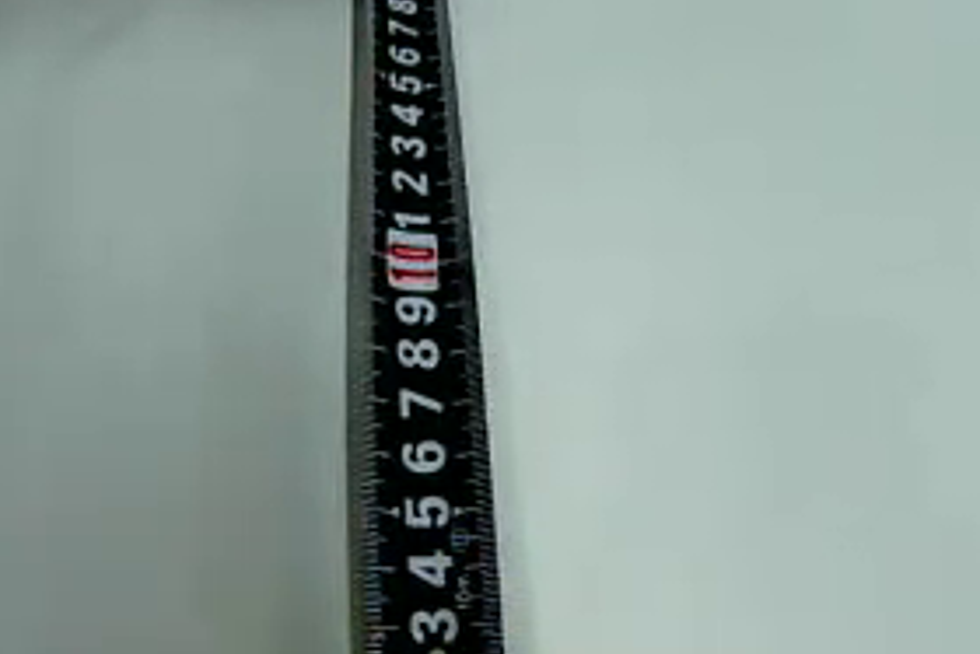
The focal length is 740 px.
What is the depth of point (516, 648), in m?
0.134
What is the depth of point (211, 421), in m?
0.148
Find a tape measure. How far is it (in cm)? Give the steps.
Pixel: (425, 547)
Opposite edges: (355, 361), (481, 353)
Size in the image = √((481 - 355)² + (361 - 353)²) = 126 px
True size ≈ 2.2 cm
Depth = focal length · true size / size in the image = 740 · 2.2 / 126 = 12.9 cm
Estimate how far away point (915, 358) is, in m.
0.154
